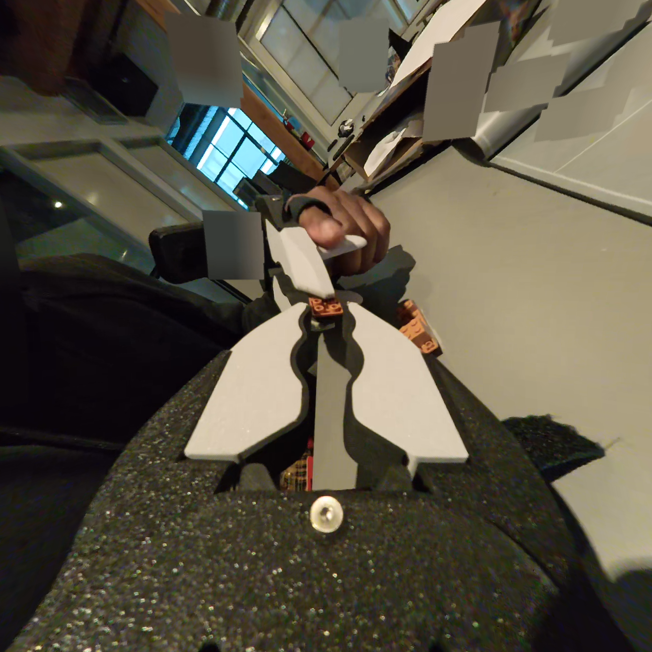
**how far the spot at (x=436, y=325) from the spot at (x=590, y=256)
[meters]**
Roughly 0.088 meters.

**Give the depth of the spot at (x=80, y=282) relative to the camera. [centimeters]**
The depth is 29.4 centimeters.

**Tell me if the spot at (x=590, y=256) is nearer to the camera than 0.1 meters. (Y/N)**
N

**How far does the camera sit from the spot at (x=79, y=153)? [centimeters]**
253.5 centimeters, roughly.

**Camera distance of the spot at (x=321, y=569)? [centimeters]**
I'd estimate 4.3 centimeters.

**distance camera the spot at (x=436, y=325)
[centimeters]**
Maybe 19.8 centimeters.

